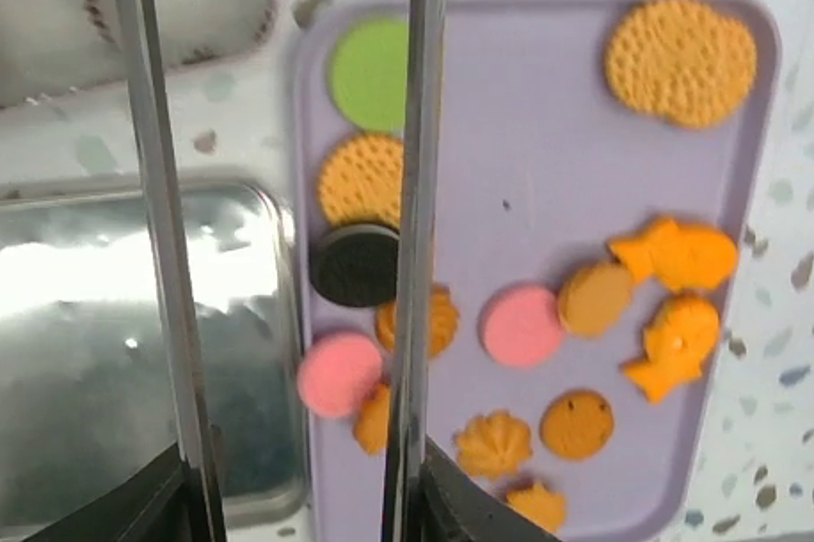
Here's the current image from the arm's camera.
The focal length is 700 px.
Prompt: In the camera's image, would moving the orange flower cookie at pixel (681, 61) straight to the right head it toward the pink round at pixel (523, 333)?
Response: No

Prompt: In a left-to-right mirrored copy of this picture, which half holds the orange flower cookie at pixel (681, 61): right or left?
Response: Left

